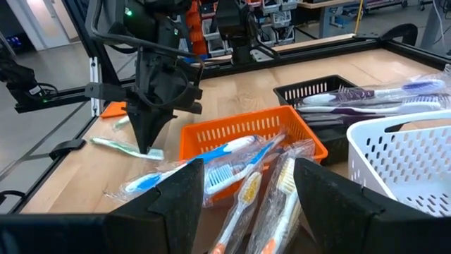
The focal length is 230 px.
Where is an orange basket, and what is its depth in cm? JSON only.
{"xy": [208, 134], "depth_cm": 31.5}
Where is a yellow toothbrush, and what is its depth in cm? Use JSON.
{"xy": [285, 185], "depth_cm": 17.2}
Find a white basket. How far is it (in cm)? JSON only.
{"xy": [399, 161], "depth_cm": 22.2}
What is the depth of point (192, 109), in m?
0.369
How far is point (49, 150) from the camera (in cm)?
206.7
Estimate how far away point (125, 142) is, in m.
0.408
